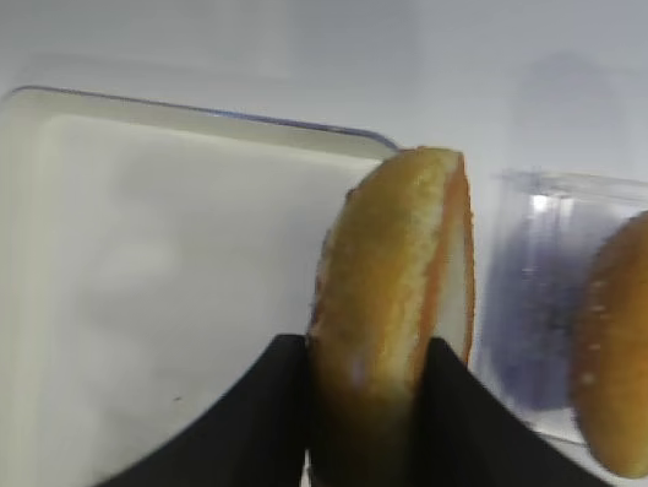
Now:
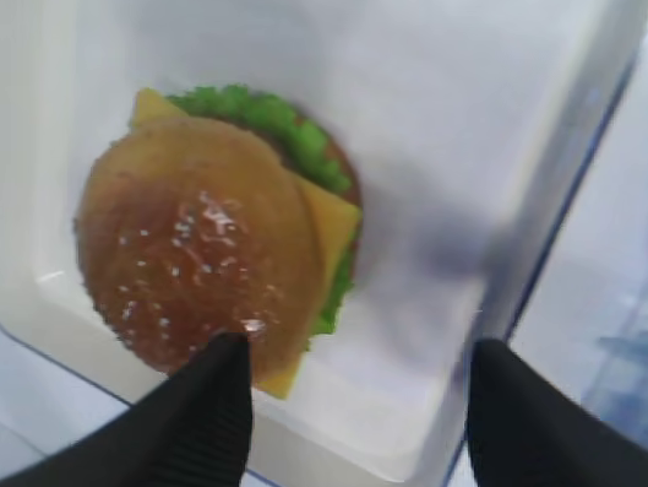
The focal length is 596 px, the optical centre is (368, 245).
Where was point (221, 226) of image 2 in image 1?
out of view
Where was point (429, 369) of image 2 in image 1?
out of view
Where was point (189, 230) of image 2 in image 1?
out of view
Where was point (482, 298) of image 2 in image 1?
out of view
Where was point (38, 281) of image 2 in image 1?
out of view
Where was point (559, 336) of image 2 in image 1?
out of view
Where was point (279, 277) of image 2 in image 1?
out of view
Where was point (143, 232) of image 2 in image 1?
out of view
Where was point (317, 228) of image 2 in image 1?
out of view
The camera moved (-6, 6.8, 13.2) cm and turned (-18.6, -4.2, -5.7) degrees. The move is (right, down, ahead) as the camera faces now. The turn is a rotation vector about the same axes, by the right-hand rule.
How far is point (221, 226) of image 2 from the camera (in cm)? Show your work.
Same point in image 1: out of view, so can't triangulate
Depth ~ 17.3 cm
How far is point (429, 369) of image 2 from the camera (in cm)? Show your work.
Same point in image 1: out of view, so can't triangulate
Depth ~ 24.4 cm
